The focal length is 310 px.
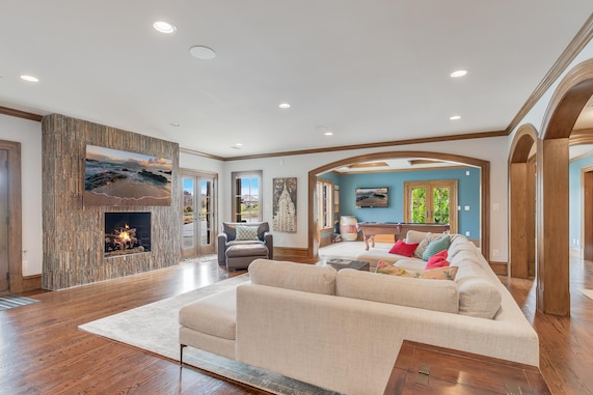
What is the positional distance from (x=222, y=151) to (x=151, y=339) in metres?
5.41

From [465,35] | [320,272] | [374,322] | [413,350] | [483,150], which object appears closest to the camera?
[413,350]

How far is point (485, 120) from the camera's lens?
500cm

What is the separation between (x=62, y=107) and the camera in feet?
14.0

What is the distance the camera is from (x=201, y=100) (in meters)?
3.97

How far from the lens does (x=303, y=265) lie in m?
2.17

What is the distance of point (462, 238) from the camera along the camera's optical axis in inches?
164

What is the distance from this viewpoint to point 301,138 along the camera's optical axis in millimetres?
6196

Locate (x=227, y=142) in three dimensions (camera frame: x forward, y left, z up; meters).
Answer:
(6.52, 1.44, 1.15)

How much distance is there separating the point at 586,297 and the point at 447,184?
6.38m

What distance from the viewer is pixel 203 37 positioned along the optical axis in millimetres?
2515

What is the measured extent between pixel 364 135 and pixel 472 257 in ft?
11.8

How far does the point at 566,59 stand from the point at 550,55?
0.42ft

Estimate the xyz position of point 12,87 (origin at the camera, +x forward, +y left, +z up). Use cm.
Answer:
(359, 328, 127)

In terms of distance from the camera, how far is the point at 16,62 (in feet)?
9.70

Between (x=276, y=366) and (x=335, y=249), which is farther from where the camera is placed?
(x=335, y=249)

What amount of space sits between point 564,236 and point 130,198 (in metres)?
6.31

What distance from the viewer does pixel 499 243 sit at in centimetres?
569

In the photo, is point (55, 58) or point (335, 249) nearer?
point (55, 58)

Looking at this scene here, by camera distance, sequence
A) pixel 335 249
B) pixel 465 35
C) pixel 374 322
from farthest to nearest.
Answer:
pixel 335 249 > pixel 465 35 > pixel 374 322

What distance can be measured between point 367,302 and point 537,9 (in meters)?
2.36

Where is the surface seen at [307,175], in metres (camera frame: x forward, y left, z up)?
(7.41, -0.27, 0.51)

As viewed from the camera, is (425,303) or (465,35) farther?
(465,35)
